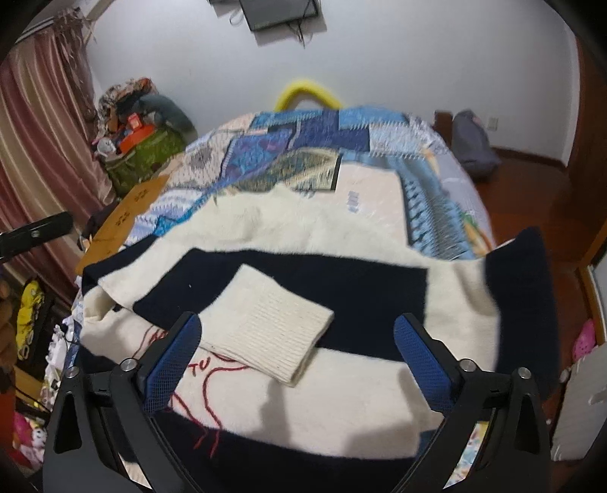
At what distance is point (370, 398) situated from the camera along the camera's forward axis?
0.510 ft

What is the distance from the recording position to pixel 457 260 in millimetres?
192

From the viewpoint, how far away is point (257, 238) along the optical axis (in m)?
0.27

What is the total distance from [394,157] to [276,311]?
40.2 cm

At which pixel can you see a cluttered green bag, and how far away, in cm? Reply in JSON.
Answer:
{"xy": [148, 151], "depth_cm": 127.6}

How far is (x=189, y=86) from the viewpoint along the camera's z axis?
1.23 meters

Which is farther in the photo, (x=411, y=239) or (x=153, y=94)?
(x=153, y=94)

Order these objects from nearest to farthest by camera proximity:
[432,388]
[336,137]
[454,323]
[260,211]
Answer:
[432,388], [454,323], [260,211], [336,137]

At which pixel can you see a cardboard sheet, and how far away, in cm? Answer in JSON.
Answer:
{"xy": [128, 212], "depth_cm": 73.6}

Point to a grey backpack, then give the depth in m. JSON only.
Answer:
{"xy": [470, 144], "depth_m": 0.924}

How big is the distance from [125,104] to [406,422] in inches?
79.57

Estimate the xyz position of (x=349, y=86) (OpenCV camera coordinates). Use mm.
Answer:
(319, -989, 1126)

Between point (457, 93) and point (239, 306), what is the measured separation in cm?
163.3

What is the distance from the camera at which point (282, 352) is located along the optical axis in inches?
7.30

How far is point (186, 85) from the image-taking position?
123.0cm

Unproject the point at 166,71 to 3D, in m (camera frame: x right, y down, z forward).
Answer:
(-0.950, -1.308, 1.128)

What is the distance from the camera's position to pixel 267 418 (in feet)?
0.49

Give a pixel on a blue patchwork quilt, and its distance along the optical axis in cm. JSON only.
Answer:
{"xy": [323, 128], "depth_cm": 59.1}

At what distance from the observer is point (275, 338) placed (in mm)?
195

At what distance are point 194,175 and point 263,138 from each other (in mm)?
244

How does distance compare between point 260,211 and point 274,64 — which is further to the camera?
point 274,64

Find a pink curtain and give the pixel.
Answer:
(38, 132)
